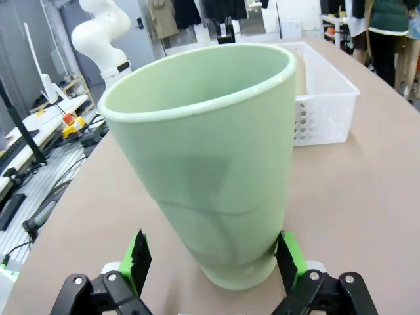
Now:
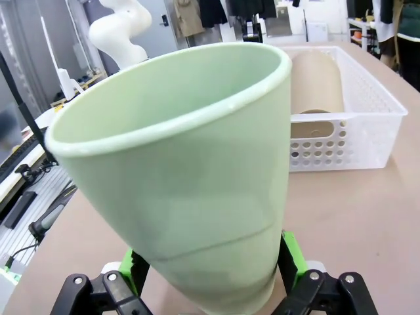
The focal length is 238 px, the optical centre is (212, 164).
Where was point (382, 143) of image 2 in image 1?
[340, 120]
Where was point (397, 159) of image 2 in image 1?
[355, 133]
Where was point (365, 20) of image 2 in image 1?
[338, 16]
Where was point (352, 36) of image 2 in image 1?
[325, 32]
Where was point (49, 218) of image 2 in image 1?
[42, 215]
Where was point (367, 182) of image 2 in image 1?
[330, 154]
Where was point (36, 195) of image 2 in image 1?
[25, 196]
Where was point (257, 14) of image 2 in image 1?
[230, 16]
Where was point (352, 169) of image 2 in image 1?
[316, 145]
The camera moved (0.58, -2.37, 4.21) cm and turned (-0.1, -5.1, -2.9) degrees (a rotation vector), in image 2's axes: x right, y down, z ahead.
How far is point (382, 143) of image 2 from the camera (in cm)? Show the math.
Same point in image 1: (340, 120)
Lens distortion: too large to triangulate
Depth ~ 19.3 cm
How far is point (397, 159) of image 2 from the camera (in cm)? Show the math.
Same point in image 1: (355, 133)
Lens distortion: too large to triangulate
Depth ~ 22.2 cm
